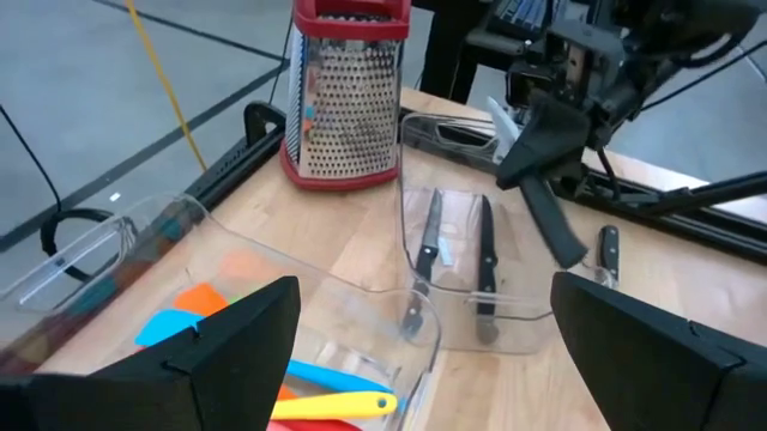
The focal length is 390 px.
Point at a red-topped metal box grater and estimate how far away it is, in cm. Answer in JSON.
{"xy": [350, 31], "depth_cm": 37.1}
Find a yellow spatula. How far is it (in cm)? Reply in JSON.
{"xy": [350, 405], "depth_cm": 27.0}
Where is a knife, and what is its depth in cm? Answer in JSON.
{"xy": [429, 247], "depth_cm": 44.2}
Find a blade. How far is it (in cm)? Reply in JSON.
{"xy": [435, 208], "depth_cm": 49.5}
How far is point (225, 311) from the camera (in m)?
0.08
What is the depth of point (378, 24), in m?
0.38
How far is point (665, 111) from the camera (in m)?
2.84
